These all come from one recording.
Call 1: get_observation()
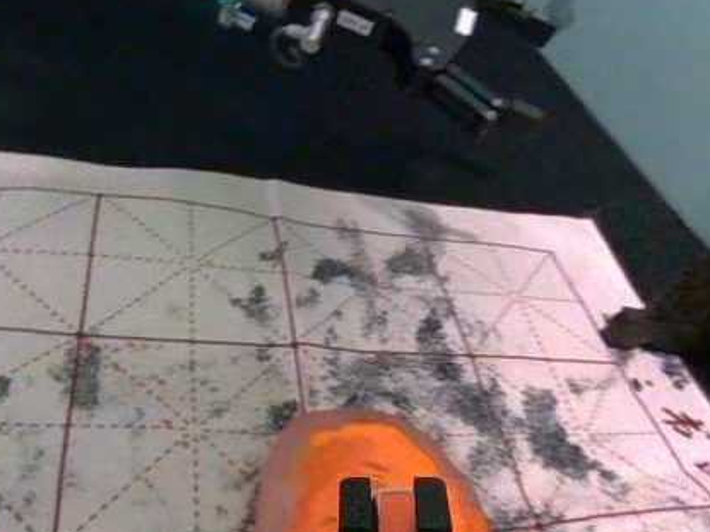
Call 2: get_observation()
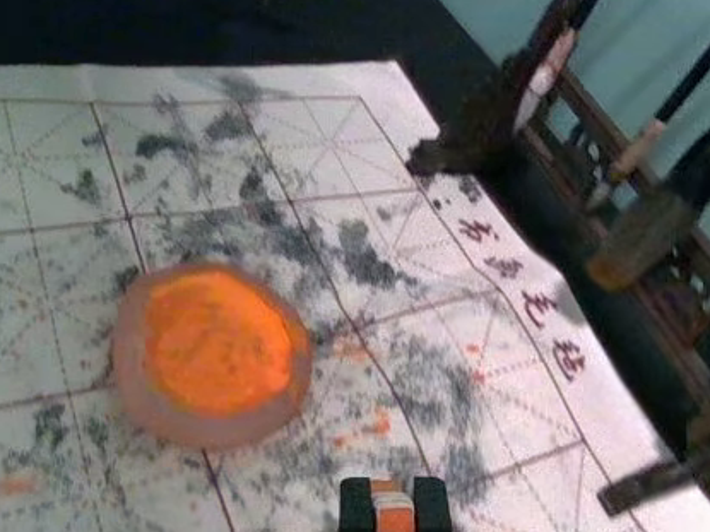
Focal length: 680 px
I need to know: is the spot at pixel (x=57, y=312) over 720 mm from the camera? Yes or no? No
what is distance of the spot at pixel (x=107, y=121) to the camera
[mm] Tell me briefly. Around 416 mm.
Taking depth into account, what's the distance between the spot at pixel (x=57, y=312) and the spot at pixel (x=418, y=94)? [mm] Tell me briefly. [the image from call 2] Close to 329 mm.
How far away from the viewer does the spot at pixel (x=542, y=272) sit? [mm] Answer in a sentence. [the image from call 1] I'd estimate 440 mm.
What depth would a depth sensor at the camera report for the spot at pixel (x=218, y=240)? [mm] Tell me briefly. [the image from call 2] Looks like 382 mm.
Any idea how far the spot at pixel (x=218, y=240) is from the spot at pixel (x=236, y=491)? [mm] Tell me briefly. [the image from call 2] Straight line: 147 mm.
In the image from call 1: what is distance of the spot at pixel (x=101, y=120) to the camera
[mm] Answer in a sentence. It's about 426 mm away.
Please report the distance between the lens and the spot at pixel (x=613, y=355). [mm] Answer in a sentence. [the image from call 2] I'd estimate 406 mm.
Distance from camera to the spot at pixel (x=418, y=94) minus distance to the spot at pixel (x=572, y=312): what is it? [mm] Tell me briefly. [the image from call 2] by 123 mm
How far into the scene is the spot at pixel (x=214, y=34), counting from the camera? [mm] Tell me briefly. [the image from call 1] Around 560 mm.
